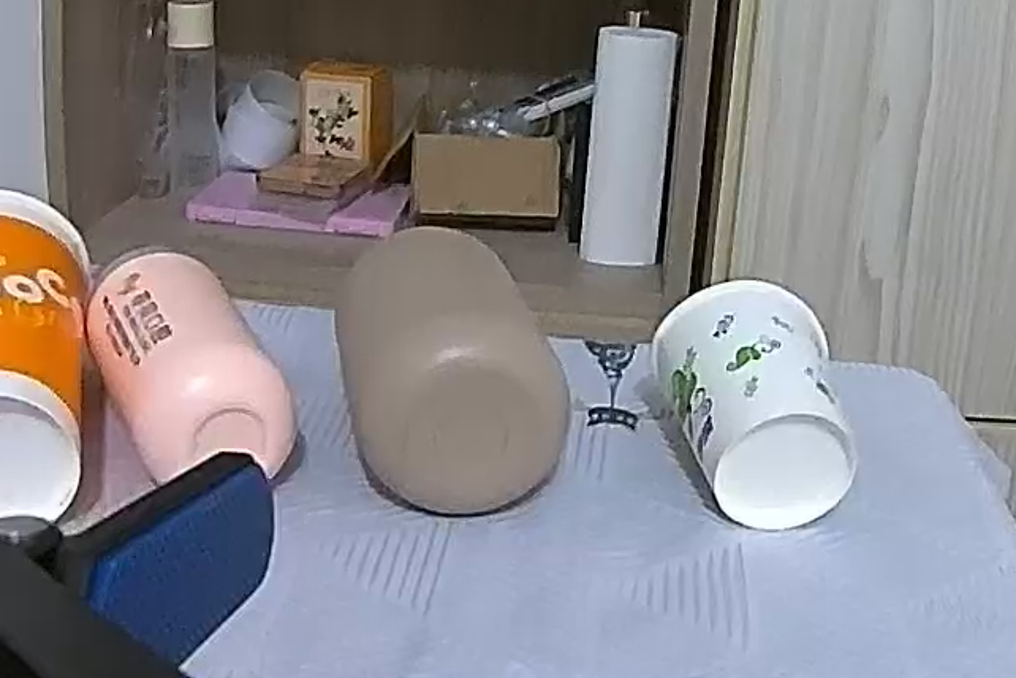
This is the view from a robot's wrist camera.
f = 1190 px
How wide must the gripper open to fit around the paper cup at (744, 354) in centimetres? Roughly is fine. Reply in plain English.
I'd estimate 5cm.
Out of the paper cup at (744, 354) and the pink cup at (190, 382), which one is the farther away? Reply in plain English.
The paper cup is deeper.
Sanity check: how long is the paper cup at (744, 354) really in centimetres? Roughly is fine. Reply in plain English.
Maybe 10cm.
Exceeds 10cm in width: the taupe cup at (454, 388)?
no
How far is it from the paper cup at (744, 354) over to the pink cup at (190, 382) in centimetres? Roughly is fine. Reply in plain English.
The distance is about 20cm.
